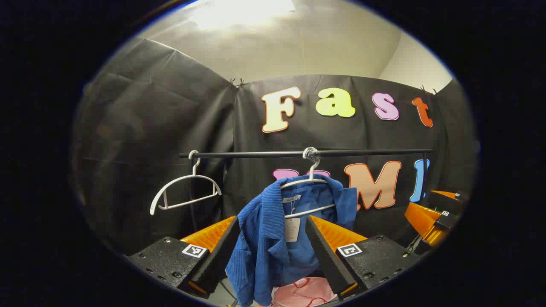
**Question:** Give me the range from the camera to the black rail @ (290, 154). Answer in mm. Digits only.
**Answer:** 340

**Question:** Nearer to camera: the spot at pixel (294, 246), or the blue shirt @ (273, 230)?
**Answer:** blue shirt @ (273, 230)

**Question:** Depth of the spot at pixel (163, 111) from the viewer, in mm? Digits only.
**Answer:** 439

**Question:** From the camera's point of view, which is nearer: the spot at pixel (331, 85) or the spot at pixel (356, 146)?
**Answer:** spot at pixel (356, 146)

